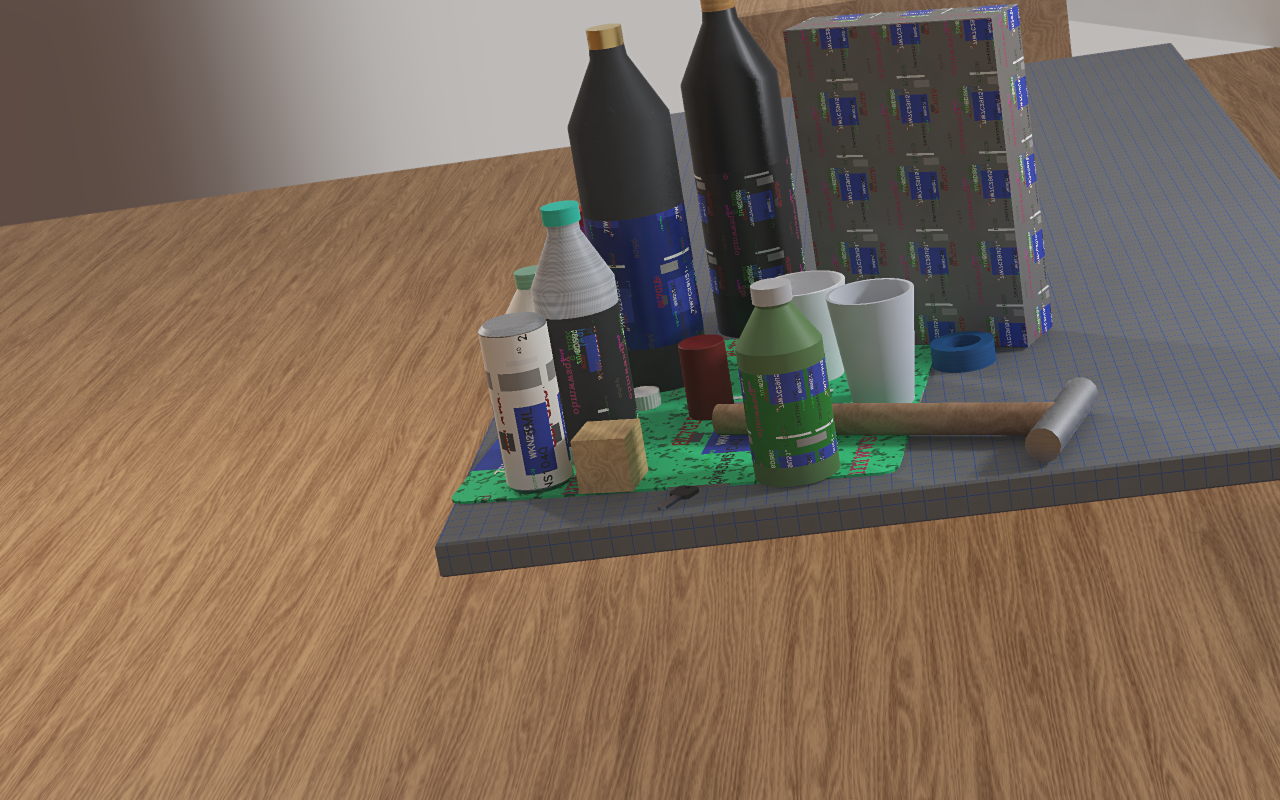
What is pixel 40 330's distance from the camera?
5.34 m

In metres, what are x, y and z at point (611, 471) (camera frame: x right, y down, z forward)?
(-0.022, 0.054, 1.720)

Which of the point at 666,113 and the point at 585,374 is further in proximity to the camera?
the point at 666,113

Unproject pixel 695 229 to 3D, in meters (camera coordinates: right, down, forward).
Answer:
(0.061, -0.188, 2.487)

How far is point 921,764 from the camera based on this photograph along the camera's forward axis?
2.62 metres

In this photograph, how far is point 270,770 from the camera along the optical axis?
2885 mm

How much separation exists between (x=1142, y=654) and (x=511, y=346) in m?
1.35

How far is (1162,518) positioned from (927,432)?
156.9 centimetres

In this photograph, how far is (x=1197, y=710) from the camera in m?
2.64

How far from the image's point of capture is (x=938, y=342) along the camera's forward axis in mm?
1897

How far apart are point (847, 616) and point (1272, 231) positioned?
1.08 metres

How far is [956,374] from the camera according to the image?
6.133 feet

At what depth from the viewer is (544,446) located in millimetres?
1737

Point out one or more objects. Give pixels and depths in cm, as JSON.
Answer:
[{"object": "bottle", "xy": [582, 323], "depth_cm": 175.7}]

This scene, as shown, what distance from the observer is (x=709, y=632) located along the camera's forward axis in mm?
3073

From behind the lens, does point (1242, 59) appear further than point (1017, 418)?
Yes

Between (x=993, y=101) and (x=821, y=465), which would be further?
(x=993, y=101)

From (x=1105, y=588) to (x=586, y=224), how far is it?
1328mm
